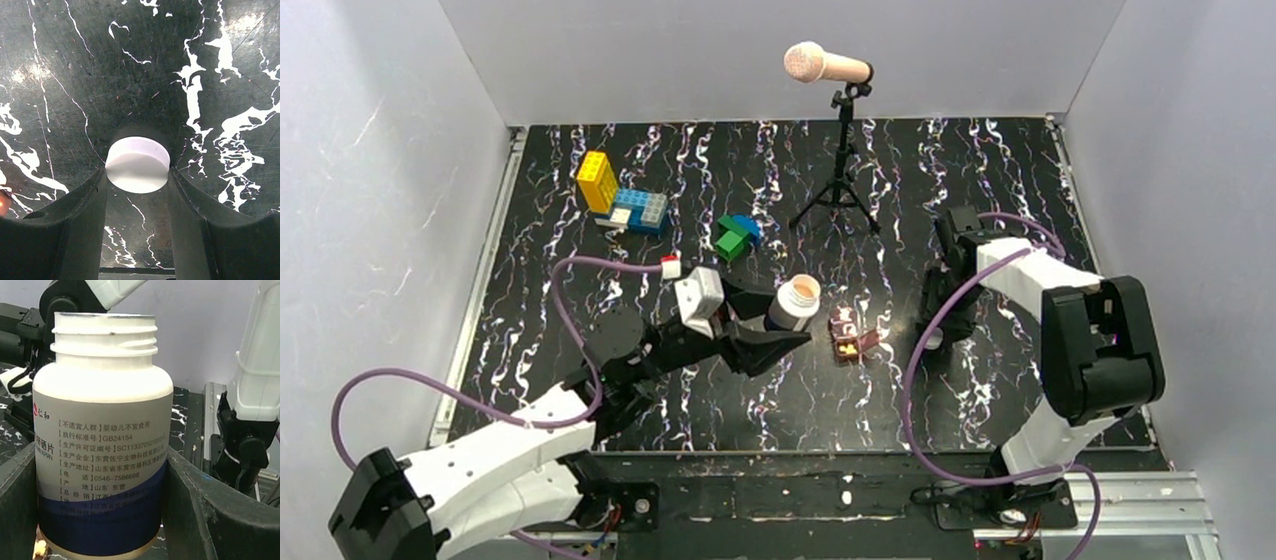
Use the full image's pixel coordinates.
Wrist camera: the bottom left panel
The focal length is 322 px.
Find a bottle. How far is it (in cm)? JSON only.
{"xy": [104, 433], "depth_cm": 9.6}
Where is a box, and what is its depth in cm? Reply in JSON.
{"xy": [41, 552], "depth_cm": 38.6}
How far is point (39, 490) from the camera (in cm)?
11.7
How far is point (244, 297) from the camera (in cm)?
61.7
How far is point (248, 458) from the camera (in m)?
0.437
